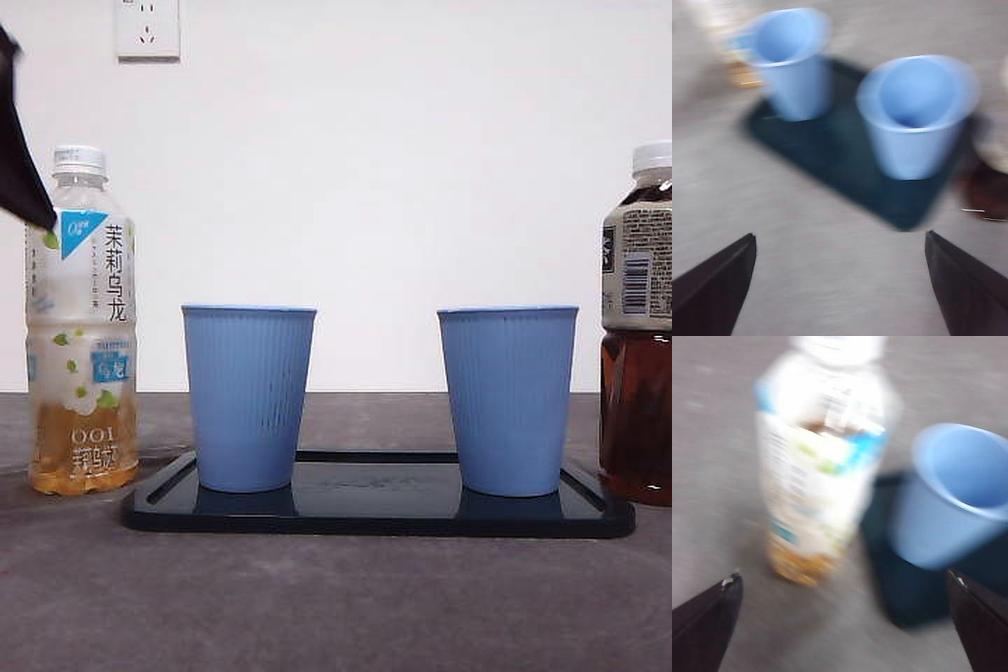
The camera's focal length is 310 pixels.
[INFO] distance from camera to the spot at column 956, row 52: 428mm
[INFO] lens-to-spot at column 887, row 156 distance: 314mm
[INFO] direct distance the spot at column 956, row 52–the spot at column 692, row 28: 430mm
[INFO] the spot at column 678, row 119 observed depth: 439mm
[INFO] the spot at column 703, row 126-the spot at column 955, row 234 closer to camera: the spot at column 955, row 234
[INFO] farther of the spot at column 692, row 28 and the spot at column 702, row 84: the spot at column 692, row 28
